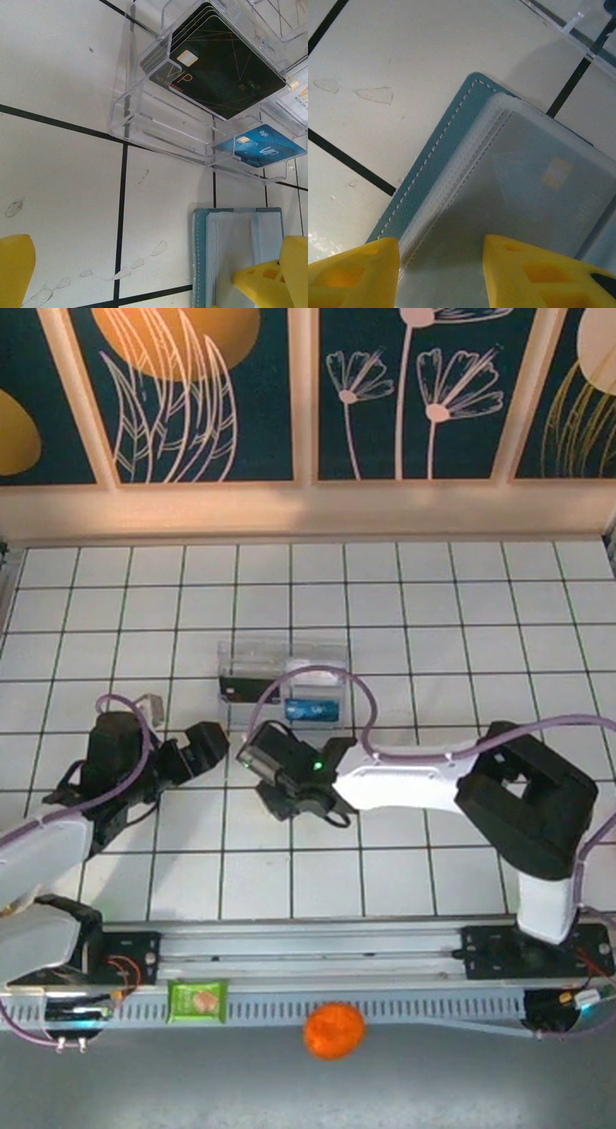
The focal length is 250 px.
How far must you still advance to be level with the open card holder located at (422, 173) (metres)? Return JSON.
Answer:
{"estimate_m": 0.017}
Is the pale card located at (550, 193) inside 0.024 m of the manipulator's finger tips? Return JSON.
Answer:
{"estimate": false}
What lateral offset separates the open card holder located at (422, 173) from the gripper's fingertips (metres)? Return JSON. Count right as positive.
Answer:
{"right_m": -0.007}
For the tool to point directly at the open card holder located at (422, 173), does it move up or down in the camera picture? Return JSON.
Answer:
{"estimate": "up"}
